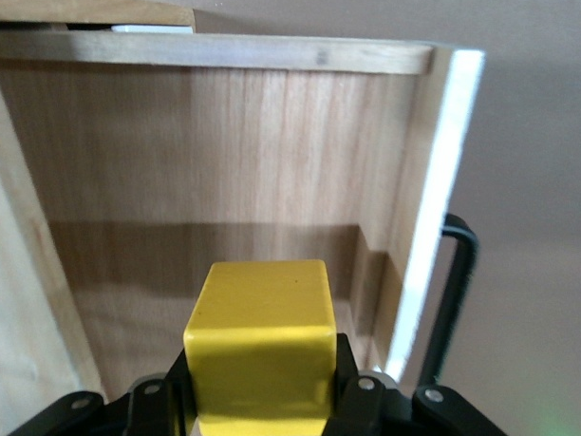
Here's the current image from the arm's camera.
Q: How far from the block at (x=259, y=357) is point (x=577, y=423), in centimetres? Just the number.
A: 51.0
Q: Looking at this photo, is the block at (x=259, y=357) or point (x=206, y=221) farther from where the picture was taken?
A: point (x=206, y=221)
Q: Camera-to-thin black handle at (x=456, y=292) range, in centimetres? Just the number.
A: 17.4
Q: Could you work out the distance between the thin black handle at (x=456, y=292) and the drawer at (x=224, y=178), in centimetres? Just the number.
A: 12.1
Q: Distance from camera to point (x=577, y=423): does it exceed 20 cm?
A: Yes.
